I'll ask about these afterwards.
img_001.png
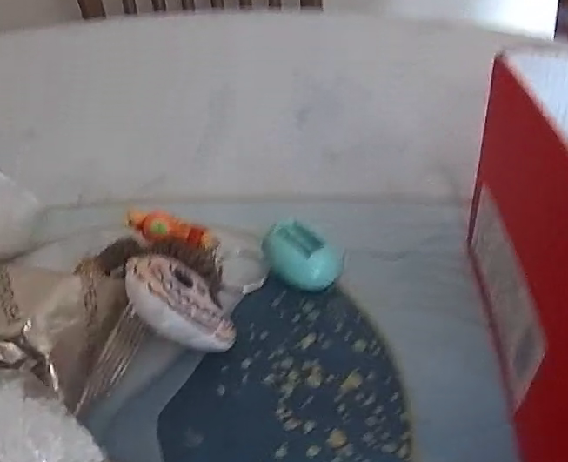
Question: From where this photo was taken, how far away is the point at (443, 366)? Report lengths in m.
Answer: around 0.276 m

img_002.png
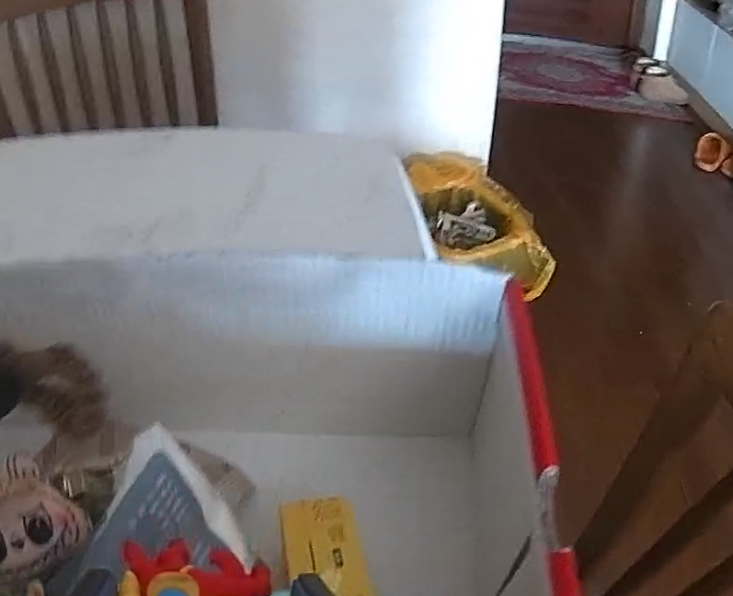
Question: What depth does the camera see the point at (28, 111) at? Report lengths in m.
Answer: around 1.148 m

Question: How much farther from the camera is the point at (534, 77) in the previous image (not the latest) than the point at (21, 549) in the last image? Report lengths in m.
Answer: 0.061 m

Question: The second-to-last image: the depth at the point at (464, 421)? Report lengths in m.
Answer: around 0.254 m

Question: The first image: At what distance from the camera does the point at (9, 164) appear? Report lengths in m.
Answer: around 0.400 m

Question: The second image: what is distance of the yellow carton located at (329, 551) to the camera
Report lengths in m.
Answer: around 0.253 m

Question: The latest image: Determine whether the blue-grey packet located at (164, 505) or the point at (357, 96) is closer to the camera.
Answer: the blue-grey packet located at (164, 505)

